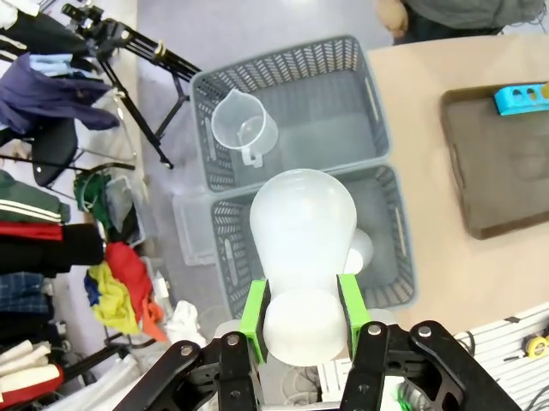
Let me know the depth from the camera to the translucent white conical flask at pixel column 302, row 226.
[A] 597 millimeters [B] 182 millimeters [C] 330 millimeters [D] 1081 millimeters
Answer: B
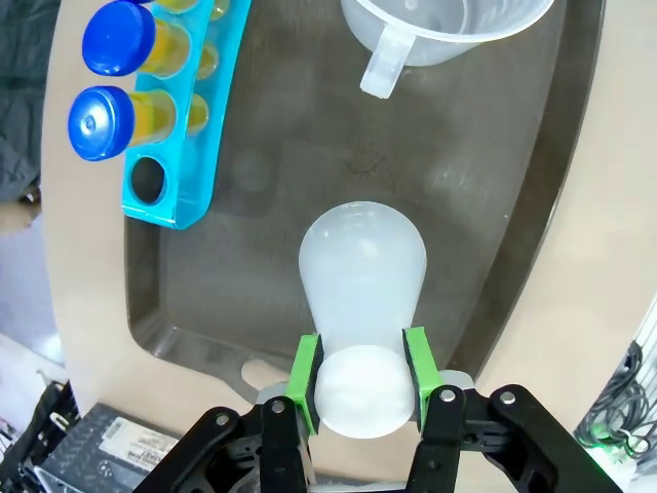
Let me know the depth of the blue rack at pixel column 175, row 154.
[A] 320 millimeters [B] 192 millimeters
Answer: B
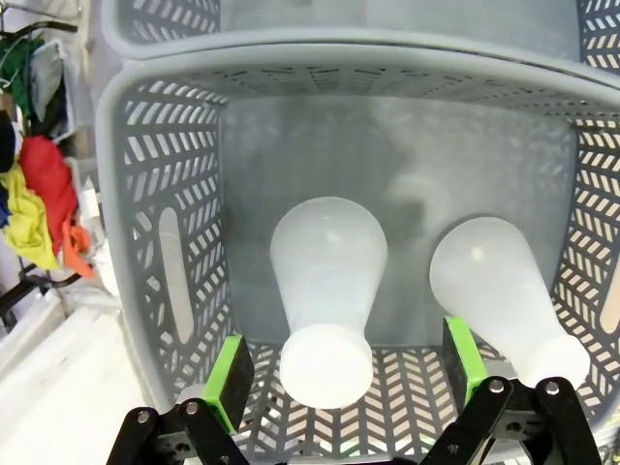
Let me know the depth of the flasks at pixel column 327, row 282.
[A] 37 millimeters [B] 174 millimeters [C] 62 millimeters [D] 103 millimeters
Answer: B
